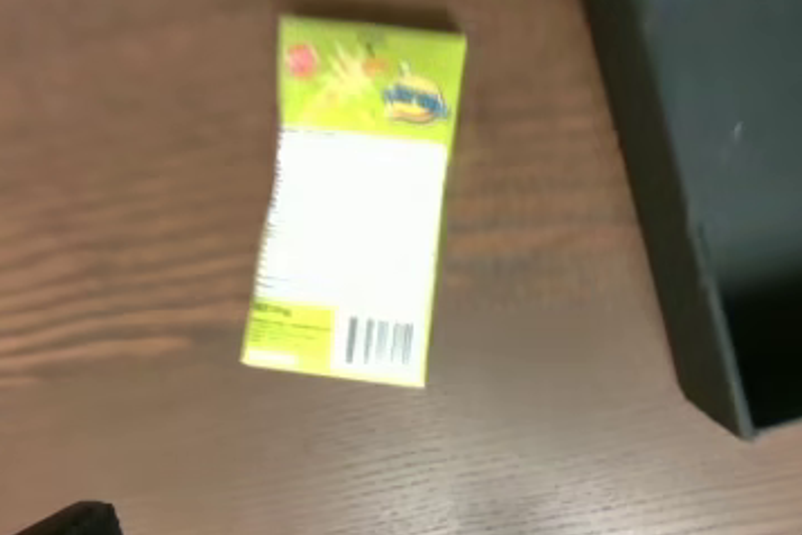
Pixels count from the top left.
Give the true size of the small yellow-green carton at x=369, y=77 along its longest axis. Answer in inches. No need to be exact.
Somewhere around 6 inches.
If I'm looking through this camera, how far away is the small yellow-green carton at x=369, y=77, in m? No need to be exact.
I'd say 0.30 meters.
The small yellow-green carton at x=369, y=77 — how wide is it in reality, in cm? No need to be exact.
Somewhere near 7 centimeters.
